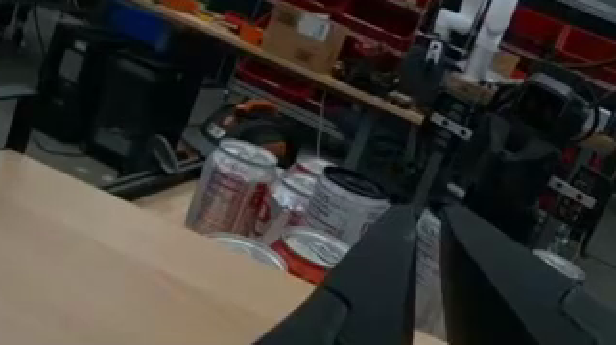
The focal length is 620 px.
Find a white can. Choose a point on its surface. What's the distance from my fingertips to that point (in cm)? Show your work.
Where the fingertips would meet: pixel (432, 238), depth ≈ 11.0 cm
White can: pixel (240, 165), depth ≈ 52.5 cm
Forward = object depth - fingertip depth = 52.5 - 11.0 = 41.5 cm
Right of the fingertips ≈ -12.3 cm
Down from the fingertips ≈ 1.1 cm
Distance = sqrt(forward^2 + right^2 + down^2) = sqrt(41.5^2 + (-12.3)^2 + 1.1^2) = 43.3 cm
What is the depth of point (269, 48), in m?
2.78
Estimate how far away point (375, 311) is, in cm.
6.7
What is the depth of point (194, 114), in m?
2.99
